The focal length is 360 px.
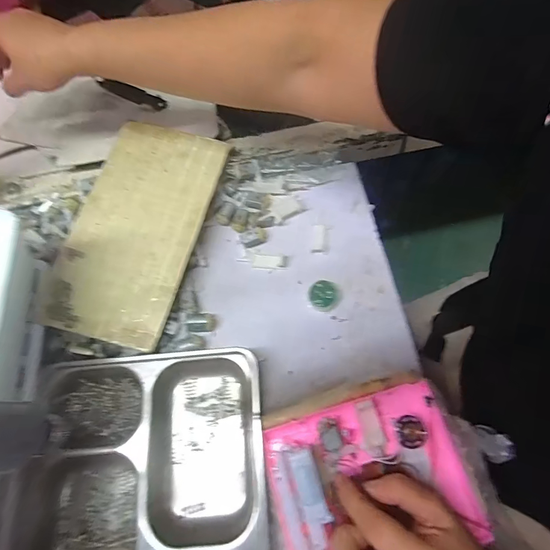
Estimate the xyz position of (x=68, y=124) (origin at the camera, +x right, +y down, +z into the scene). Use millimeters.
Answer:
(-291, -213, 505)

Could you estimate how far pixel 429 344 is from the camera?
45.8 centimetres

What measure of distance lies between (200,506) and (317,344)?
195 mm

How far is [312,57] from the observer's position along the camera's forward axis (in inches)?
11.15

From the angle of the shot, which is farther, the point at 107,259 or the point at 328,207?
the point at 328,207

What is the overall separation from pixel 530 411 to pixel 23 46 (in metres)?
0.644

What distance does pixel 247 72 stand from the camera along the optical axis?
30.5cm

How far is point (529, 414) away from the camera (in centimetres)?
39.5

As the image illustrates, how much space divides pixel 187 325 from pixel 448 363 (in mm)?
322

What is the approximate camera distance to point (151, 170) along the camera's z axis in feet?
1.422

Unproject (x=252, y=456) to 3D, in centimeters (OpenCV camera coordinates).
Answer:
(-2.2, 17.7, 34.8)

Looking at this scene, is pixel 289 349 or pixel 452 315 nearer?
pixel 289 349

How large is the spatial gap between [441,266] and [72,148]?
3.417 ft

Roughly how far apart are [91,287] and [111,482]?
0.648 feet

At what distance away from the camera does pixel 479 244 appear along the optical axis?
3.593 ft

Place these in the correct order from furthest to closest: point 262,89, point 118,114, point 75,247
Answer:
point 118,114
point 75,247
point 262,89

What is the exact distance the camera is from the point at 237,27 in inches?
11.37

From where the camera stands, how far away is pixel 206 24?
0.294 m

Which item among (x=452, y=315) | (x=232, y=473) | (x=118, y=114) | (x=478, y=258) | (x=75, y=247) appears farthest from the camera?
(x=478, y=258)

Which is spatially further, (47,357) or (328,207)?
(328,207)

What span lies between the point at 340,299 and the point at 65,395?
12.15 inches

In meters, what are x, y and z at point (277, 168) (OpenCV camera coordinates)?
(0.004, -0.140, 0.471)

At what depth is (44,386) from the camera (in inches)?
14.18
